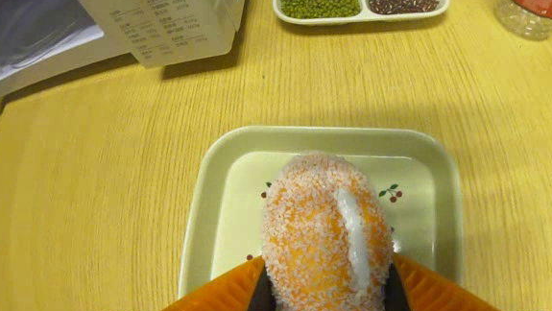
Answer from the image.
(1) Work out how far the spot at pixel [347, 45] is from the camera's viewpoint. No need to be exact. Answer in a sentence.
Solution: Measured from the camera, the spot at pixel [347, 45] is 216 mm away.
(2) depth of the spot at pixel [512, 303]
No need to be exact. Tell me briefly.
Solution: The depth of the spot at pixel [512, 303] is 121 mm.
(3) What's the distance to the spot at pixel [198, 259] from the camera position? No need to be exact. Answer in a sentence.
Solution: The photo places the spot at pixel [198, 259] at a depth of 169 mm.
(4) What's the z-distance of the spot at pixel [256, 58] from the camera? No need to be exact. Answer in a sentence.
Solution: The camera sees the spot at pixel [256, 58] at a depth of 229 mm.
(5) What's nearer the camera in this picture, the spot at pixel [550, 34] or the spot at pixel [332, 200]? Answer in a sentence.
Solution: From the camera's viewpoint, the closer of the spot at pixel [550, 34] and the spot at pixel [332, 200] is the spot at pixel [332, 200].
